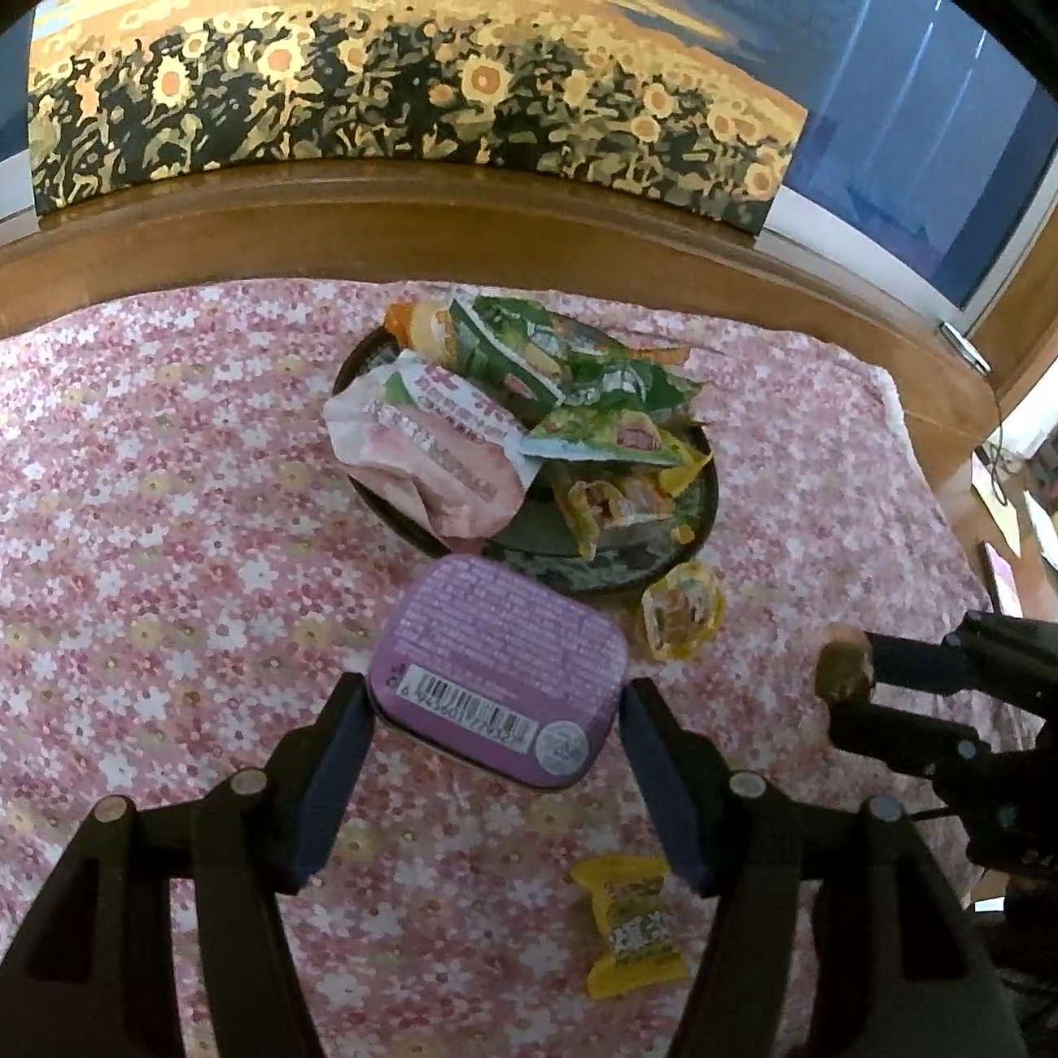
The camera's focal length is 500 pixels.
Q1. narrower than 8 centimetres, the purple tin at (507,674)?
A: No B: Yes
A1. B

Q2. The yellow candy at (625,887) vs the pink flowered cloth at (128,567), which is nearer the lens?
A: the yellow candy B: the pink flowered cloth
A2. A

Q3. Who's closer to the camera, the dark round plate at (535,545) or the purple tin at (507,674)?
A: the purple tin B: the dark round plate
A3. A

